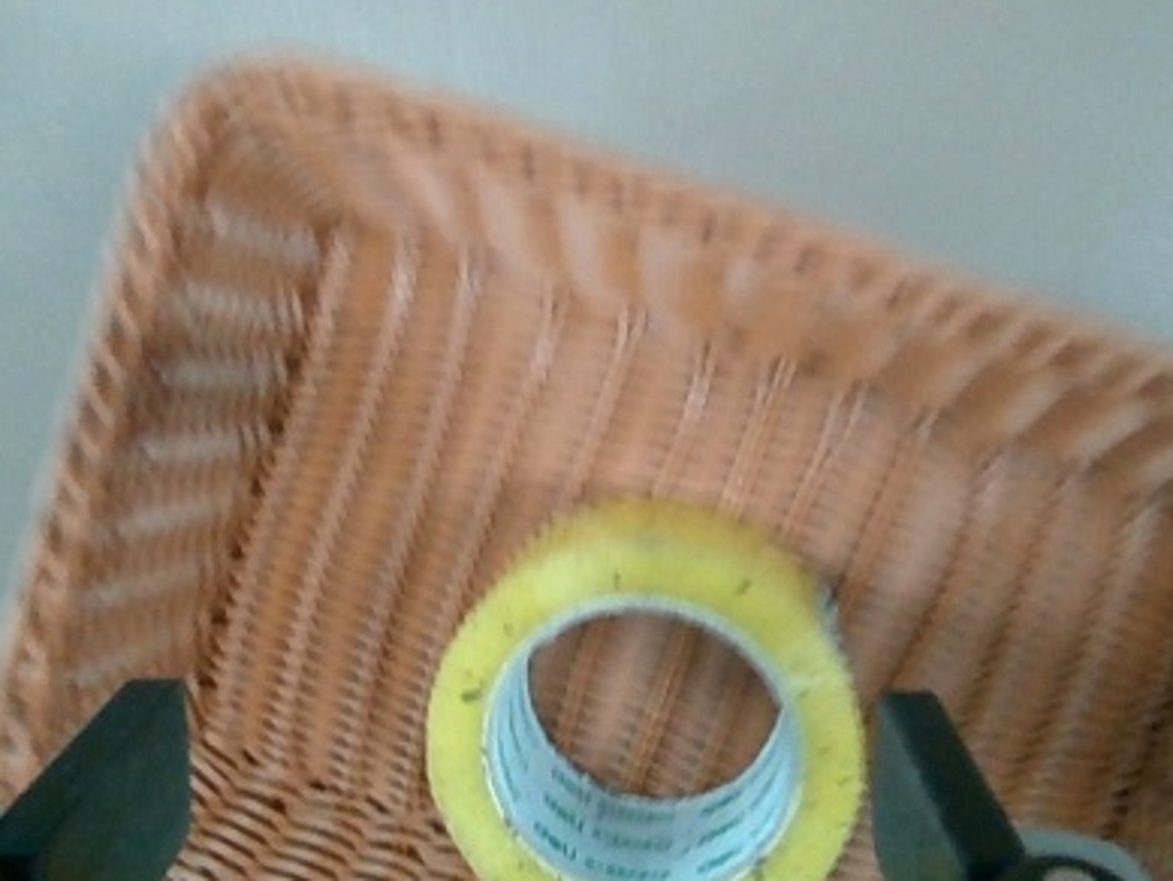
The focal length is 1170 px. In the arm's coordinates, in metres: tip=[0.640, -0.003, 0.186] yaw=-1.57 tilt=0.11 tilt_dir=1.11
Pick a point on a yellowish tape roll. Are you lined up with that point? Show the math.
Yellowish tape roll: pixel (619, 873)
Going straight down, the gripper lands at: (618, 532)
Offset right in the picture ≈ -0.002 m
Offset up in the picture ≈ -0.096 m
Picture right, in the arm's axes = (cos(yaw), sin(yaw)) = (cos(-1.57), sin(-1.57)) = (0.001, -1.000)
Picture up, in the arm's axes = (-sin(yaw), cos(yaw)) = (1.000, 0.001)
Move = offset right × picture right + offset up × picture up = -0.002 × (0.001, -1.000) + (-0.096) × (1.000, 0.001) = (-0.096, 0.002) m
New position = tip + move = (0.640, -0.003) + (-0.096, 0.002) = (0.544, -0.001) m
Length of the move = √((-0.096)² + 0.002²) = 0.096 m
Lined up (within 0.02 m)? 0.096 ≥ 0.02, so no
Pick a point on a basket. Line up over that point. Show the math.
Basket: pixel (405, 327)
Going straight down, the gripper lands at: (618, 532)
Offset right in the picture ≈ -0.067 m
Offset up in the picture ≈ 0.050 m
Picture right, in the arm's axes = (cos(yaw), sin(yaw)) = (cos(-1.57), sin(-1.57)) = (0.001, -1.000)
Picture up, in the arm's axes = (-sin(yaw), cos(yaw)) = (1.000, 0.001)
Move = offset right × picture right + offset up × picture up = -0.067 × (0.001, -1.000) + 0.050 × (1.000, 0.001) = (0.050, 0.067) m
New position = tip + move = (0.640, -0.003) + (0.050, 0.067) = (0.690, 0.064) m
Length of the move = √(0.050² + 0.067²) = 0.084 m
Already lined up (within 0.02 m)? 0.084 ≥ 0.02, so no
